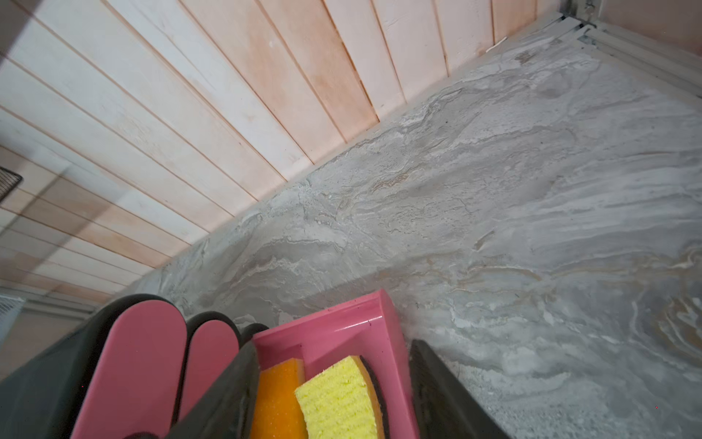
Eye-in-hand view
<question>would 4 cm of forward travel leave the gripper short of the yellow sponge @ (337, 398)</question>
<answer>yes</answer>
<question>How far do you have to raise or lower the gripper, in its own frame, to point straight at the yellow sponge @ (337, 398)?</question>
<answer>12.7 cm down</answer>
